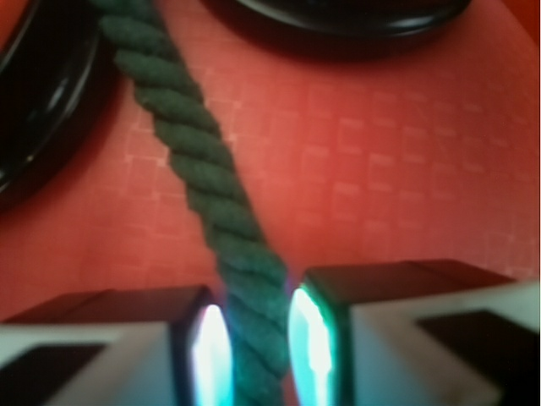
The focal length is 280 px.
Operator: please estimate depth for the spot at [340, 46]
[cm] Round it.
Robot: 7 cm.
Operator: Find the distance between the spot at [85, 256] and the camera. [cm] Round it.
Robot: 7 cm.
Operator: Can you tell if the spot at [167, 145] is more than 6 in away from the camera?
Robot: No.
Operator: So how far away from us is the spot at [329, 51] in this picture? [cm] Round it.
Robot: 7 cm.
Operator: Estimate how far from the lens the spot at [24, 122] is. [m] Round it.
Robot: 0.06 m.
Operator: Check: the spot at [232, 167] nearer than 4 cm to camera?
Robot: No.
